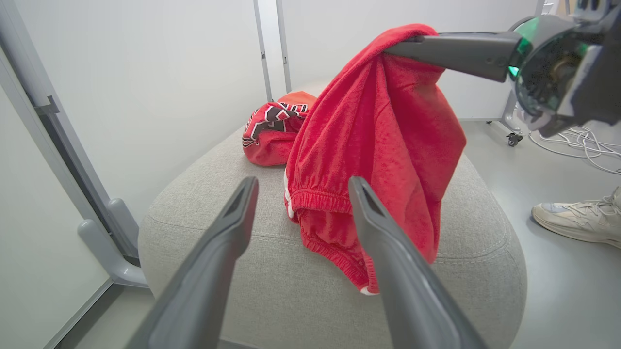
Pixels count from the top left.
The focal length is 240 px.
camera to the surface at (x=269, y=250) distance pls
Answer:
28.5 centimetres
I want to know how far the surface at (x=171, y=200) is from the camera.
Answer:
36.5 centimetres
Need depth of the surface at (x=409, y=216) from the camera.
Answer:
19.3 centimetres
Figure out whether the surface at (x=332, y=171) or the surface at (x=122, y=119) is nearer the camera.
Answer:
The surface at (x=332, y=171)
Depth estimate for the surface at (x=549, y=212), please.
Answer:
65.4 centimetres
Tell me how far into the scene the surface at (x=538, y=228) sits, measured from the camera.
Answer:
66.5 centimetres
